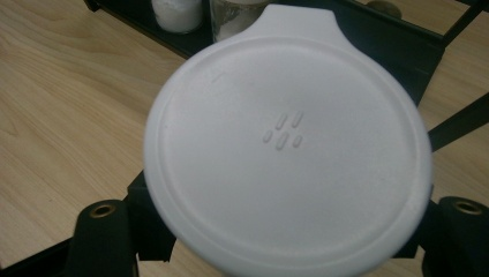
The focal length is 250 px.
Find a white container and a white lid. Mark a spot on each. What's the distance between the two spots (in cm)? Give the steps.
White container: at (177, 13), depth ≈ 27.3 cm
White lid: at (287, 152), depth ≈ 6.4 cm
Difference across the image ≈ 16.4 cm
Depth difference = 27.3 - 6.4 = 20.9 cm
Distance = sqrt(difference across the image^2 + depth difference^2) = sqrt(16.4^2 + 20.9^2) = 26.6 cm
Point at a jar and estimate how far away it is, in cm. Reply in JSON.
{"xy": [234, 14], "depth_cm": 21.8}
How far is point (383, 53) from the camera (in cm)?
28.8
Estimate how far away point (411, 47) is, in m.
0.294
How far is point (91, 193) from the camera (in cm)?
22.3
